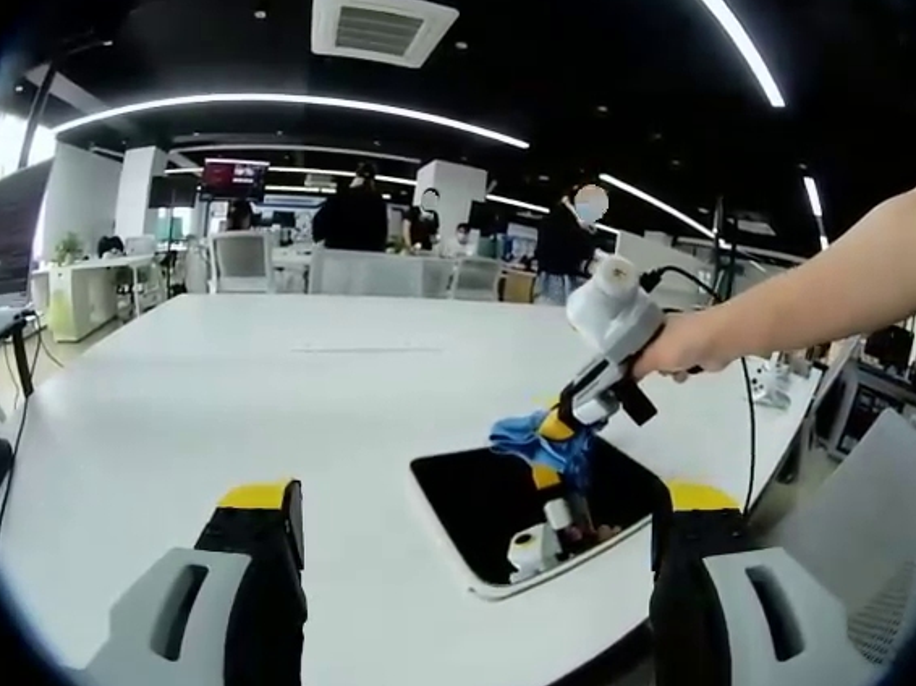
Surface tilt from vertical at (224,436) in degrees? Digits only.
90
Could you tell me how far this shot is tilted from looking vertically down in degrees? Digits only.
75
